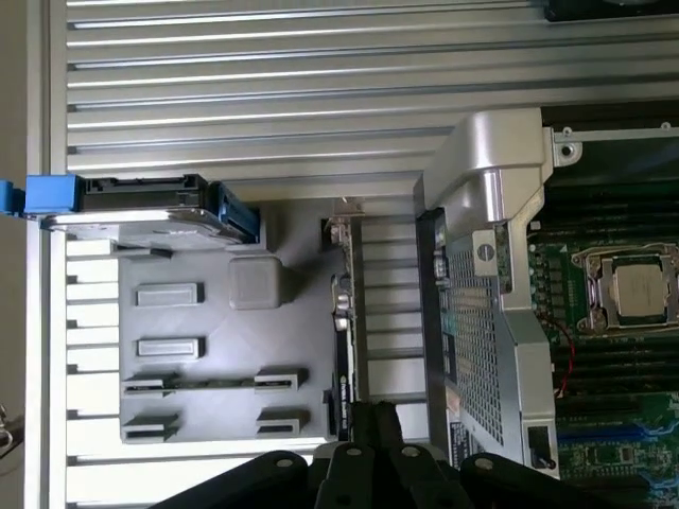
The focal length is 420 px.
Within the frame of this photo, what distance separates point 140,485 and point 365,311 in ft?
0.82

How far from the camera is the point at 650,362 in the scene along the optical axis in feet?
1.13

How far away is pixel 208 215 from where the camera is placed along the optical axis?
0.24 meters

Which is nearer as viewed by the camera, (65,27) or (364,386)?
(364,386)

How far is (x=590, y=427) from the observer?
343 mm

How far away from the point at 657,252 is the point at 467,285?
199 millimetres

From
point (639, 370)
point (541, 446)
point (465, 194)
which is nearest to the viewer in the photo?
point (541, 446)

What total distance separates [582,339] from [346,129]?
276 millimetres

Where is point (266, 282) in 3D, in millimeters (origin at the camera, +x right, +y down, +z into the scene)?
(-39, 13, 229)

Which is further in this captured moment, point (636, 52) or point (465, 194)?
point (636, 52)

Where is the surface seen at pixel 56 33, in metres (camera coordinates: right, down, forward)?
(-0.271, -0.218, 0.397)

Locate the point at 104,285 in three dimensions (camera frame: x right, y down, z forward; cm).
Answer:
(-21.3, 2.4, 37.7)

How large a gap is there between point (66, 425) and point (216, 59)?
36.3 cm

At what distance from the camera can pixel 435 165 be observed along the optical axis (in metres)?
0.29

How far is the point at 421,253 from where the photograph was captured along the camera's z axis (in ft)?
1.18

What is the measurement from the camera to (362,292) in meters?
0.37

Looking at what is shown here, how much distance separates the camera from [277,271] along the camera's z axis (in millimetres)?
231

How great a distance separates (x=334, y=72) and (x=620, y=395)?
1.237ft

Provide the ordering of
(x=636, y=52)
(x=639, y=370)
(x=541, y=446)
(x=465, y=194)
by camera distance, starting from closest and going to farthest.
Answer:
(x=541, y=446)
(x=465, y=194)
(x=639, y=370)
(x=636, y=52)

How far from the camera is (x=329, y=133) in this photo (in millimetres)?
386

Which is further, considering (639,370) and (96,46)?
(96,46)

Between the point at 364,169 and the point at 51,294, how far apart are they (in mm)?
308

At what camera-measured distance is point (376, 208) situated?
0.38 meters
